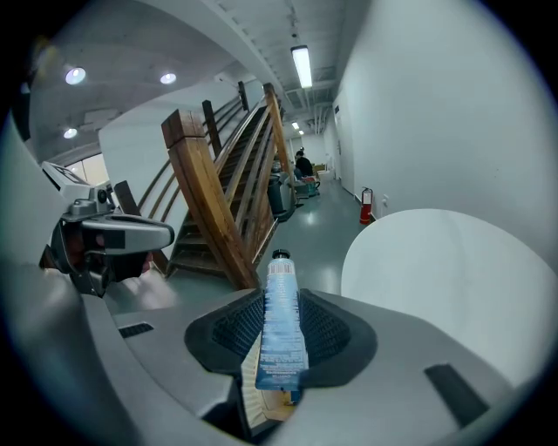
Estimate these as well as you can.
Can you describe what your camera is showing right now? I see my gripper holding a light blue tube with a dark cap, in a white-walled hallway with a wooden-railed staircase on the left and a white round-edged surface on the right.
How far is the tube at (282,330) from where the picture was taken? 9 centimeters
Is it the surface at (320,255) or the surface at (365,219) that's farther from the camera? The surface at (365,219)
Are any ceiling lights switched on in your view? Yes, several ceiling lights are on.
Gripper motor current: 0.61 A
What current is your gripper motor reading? My gripper motor current is 0.61 A.
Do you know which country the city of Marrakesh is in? Morocco
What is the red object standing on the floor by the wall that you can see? It is a fire extinguisher.
